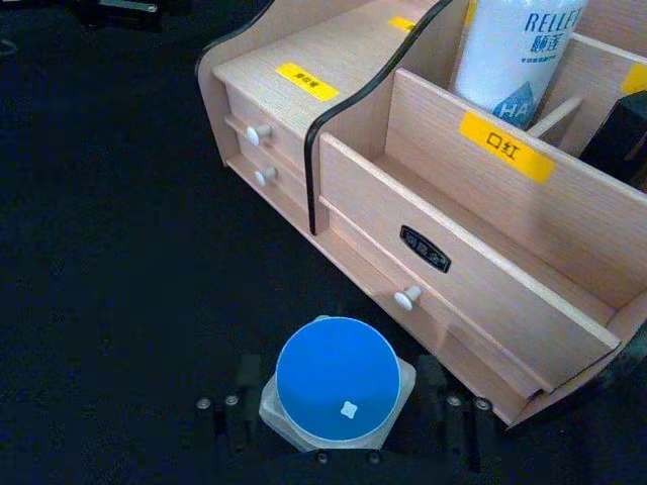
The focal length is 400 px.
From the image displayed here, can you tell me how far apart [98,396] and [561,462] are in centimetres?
24.6

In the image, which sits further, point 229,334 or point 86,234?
point 86,234

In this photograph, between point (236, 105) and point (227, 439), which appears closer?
point (227, 439)

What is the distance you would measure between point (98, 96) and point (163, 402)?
12.61 inches

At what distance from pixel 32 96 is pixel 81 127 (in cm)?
8.4

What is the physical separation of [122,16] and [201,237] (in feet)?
0.519

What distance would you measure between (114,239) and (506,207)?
0.258m

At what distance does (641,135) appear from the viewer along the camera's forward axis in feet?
0.545

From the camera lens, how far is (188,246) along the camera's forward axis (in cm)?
28.0

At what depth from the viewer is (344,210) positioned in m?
0.234

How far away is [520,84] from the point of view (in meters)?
0.185

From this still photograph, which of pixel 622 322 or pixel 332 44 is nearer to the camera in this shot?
pixel 622 322

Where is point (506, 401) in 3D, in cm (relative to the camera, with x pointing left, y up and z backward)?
(-9.8, -8.3, -20.7)

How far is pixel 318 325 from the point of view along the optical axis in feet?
0.600

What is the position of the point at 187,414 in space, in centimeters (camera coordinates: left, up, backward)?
(7.2, -9.3, -21.3)

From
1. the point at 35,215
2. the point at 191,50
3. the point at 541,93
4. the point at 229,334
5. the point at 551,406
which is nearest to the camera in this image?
the point at 551,406

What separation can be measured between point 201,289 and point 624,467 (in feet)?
0.815

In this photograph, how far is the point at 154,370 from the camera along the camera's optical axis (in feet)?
0.748

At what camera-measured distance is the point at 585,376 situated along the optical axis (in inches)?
5.62

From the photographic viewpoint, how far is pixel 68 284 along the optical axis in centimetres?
26.3

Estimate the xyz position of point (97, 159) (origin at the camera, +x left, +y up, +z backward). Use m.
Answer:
(0.189, 0.071, -0.336)

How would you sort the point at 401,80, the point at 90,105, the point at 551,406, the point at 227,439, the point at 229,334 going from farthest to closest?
the point at 90,105, the point at 229,334, the point at 401,80, the point at 551,406, the point at 227,439

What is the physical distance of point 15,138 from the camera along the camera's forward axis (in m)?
0.353
